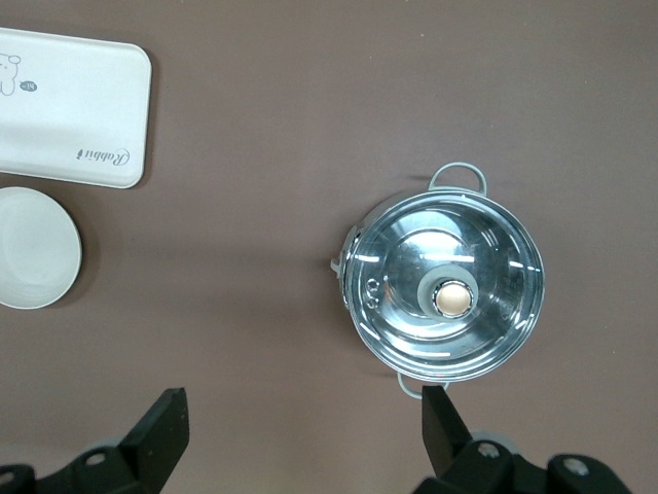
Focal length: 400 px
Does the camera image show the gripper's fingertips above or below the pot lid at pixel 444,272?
below
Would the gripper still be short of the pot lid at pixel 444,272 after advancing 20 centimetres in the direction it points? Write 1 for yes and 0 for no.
1
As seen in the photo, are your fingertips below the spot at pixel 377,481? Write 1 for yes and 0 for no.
0
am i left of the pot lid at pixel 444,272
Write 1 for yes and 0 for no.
1
